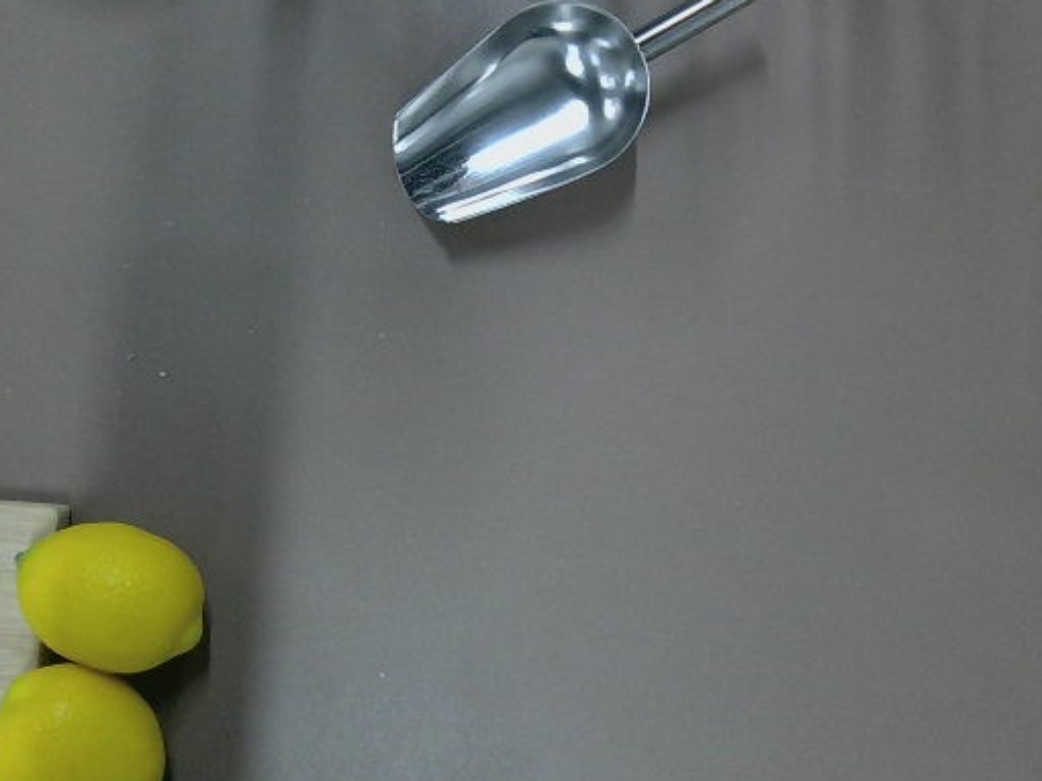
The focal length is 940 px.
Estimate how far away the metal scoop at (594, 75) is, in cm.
51.4
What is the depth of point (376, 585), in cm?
50.5
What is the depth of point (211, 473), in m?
0.504
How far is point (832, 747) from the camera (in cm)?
51.5
